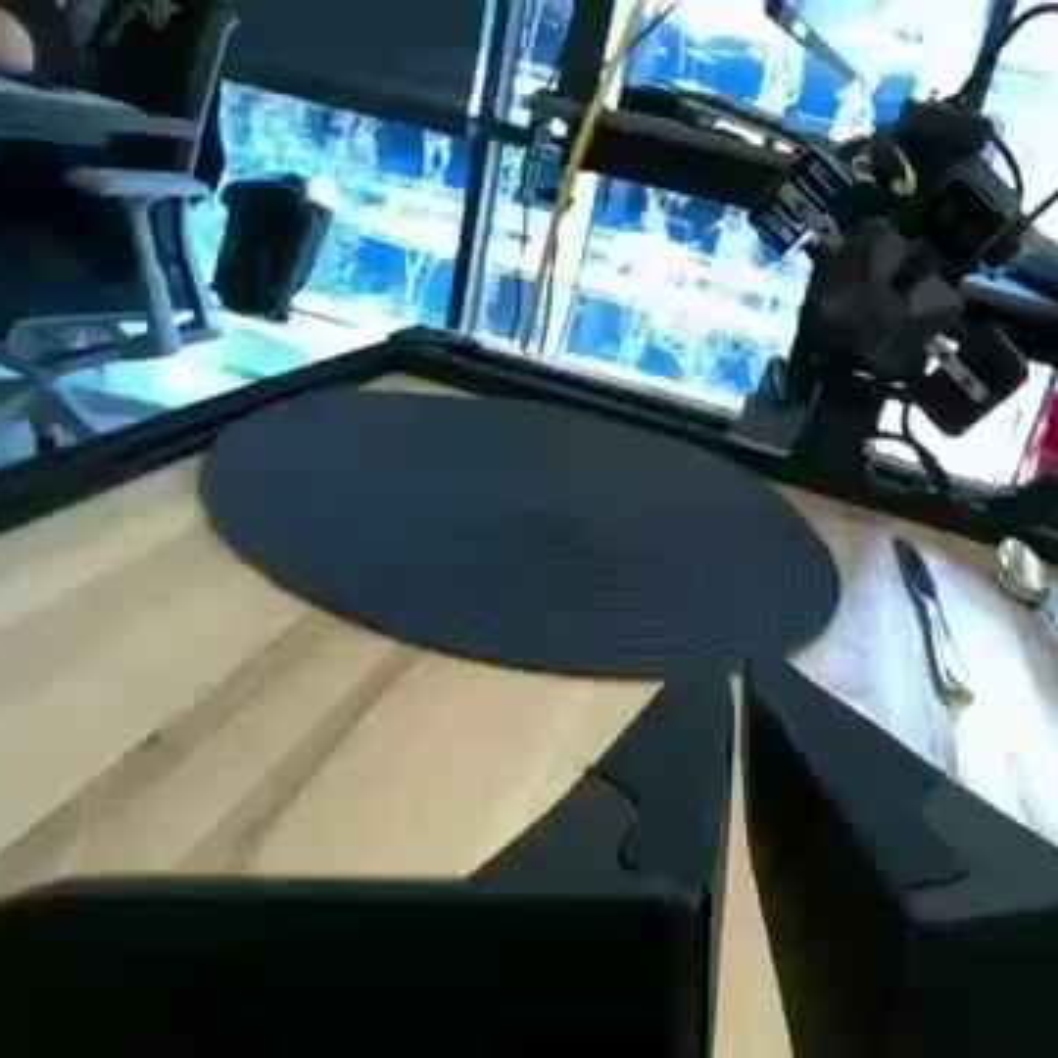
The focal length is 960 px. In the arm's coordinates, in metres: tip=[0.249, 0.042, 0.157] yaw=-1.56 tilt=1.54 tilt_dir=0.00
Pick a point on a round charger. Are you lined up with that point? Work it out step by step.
Round charger: pixel (527, 530)
Going straight down, the gripper lands: below the picture
Error right in the picture ≈ -0.052 m
Error up in the picture ≈ 0.409 m
Picture right, in the arm's axes = (cos(yaw), sin(yaw)) = (cos(-1.56), sin(-1.56)) = (0.011, -1.000)
Picture up, in the arm's axes = (-sin(yaw), cos(yaw)) = (1.000, 0.011)
Move = error right × picture right + error up × picture up = -0.052 × (0.011, -1.000) + 0.409 × (1.000, 0.011) = (0.408, 0.056) m
Goal = tip + move = (0.249, 0.042) + (0.408, 0.056) = (0.657, 0.098) m
Length of the move = √(0.408² + 0.056²) = 0.412 m
Lined up (within 0.02 m)? 0.412 ≥ 0.02, so no
